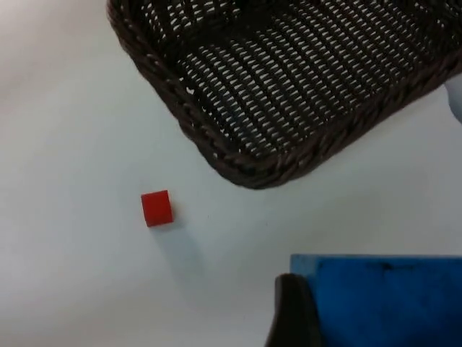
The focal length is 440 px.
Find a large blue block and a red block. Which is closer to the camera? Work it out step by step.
Large blue block: at (382, 285), depth ≈ 9.4 cm
Red block: at (157, 208), depth ≈ 47.3 cm
Depths: 9.4 < 47.3
Closer to the camera: large blue block
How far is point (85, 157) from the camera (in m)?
0.53
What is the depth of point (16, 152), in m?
0.52
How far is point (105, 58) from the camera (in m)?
0.59
